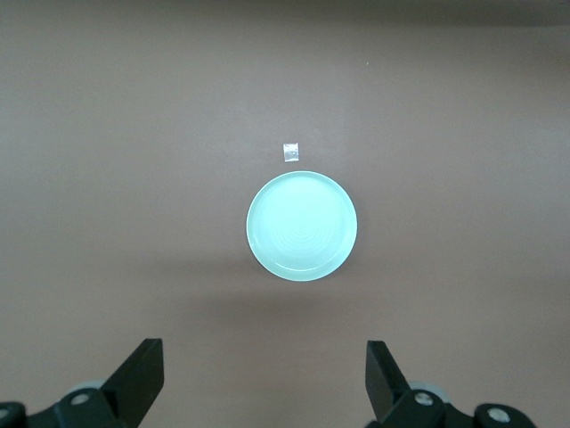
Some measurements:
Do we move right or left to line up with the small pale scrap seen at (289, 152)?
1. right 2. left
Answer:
1. right
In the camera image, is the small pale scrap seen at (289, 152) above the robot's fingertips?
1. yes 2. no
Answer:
1. yes
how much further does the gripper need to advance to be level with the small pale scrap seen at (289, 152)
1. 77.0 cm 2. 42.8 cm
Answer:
2. 42.8 cm
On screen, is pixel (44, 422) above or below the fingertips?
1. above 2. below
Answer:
2. below
